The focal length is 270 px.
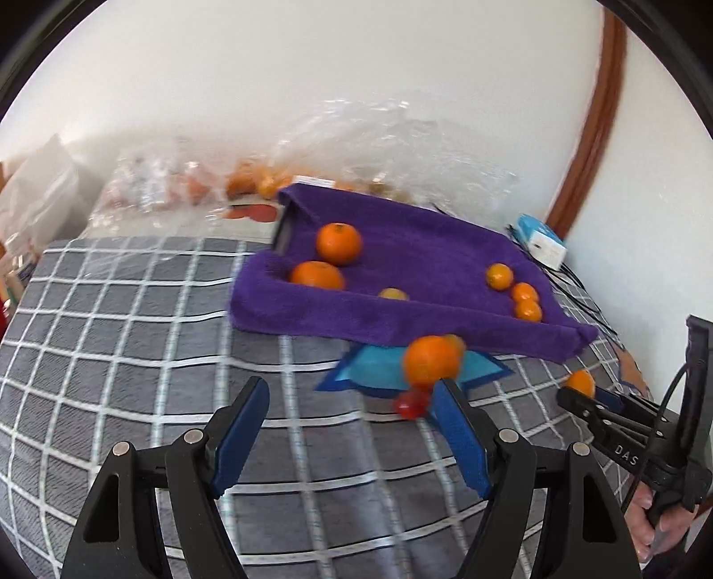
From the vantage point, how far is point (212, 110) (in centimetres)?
31.4

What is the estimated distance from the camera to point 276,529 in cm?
9.7

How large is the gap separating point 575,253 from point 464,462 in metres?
0.74

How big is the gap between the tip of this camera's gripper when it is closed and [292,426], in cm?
4.8

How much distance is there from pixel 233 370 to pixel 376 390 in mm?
93

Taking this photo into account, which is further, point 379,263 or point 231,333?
point 379,263

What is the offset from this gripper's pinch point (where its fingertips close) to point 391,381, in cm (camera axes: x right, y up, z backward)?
(2.7, -1.5, -5.2)

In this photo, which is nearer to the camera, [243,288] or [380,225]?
[243,288]

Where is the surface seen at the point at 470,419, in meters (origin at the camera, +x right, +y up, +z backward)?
(0.039, -0.036, -0.079)

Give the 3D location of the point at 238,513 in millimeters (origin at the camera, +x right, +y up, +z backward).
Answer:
(-56, -100, -97)

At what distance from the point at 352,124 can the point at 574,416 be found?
470 mm

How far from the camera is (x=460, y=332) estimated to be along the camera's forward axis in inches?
8.19

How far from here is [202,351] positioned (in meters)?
0.16

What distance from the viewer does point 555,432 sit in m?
0.17

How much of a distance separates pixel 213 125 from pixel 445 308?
0.44 meters

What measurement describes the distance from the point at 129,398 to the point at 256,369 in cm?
9.0

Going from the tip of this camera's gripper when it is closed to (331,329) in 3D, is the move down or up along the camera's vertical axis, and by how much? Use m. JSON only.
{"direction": "up", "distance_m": 0.021}

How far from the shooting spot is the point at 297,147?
346 millimetres

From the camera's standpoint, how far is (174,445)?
0.200 feet

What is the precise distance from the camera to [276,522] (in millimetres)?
100

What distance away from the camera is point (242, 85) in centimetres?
29.9

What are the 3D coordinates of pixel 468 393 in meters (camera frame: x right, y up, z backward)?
(0.089, -0.065, -0.191)

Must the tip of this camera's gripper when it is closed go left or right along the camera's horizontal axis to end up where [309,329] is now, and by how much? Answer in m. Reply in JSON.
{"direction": "left", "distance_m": 0.030}

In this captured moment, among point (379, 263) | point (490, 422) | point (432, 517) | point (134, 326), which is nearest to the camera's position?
point (490, 422)

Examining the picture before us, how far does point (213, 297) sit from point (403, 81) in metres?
0.45

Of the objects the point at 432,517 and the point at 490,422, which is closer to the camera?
the point at 490,422

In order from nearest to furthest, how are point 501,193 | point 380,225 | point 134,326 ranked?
point 134,326
point 380,225
point 501,193
